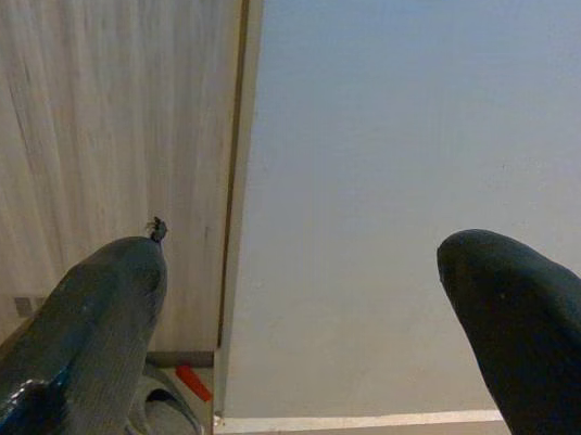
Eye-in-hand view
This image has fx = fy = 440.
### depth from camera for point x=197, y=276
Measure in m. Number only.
0.784

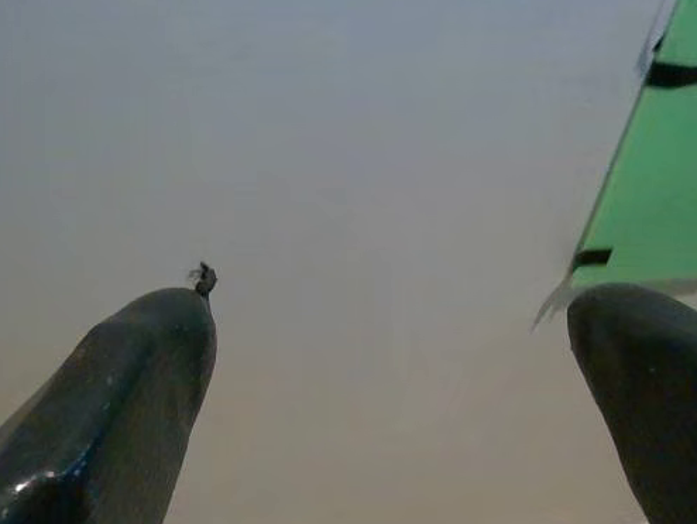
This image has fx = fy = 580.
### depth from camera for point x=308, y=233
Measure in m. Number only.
0.397

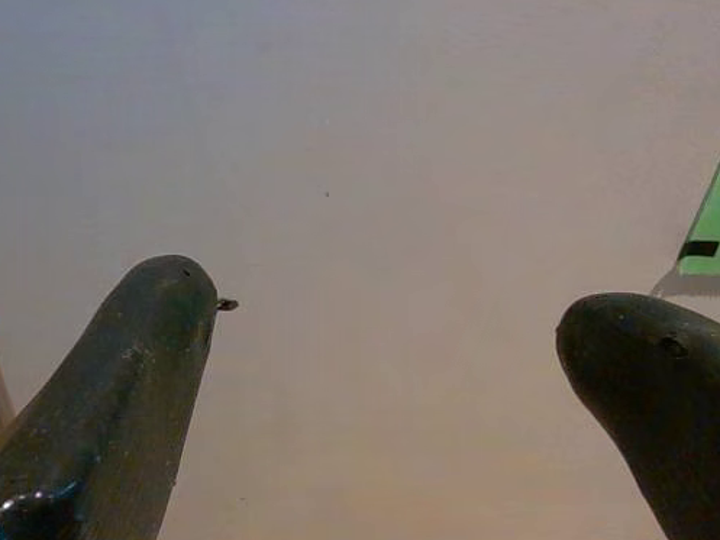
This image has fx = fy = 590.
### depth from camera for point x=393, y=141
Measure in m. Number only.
0.472

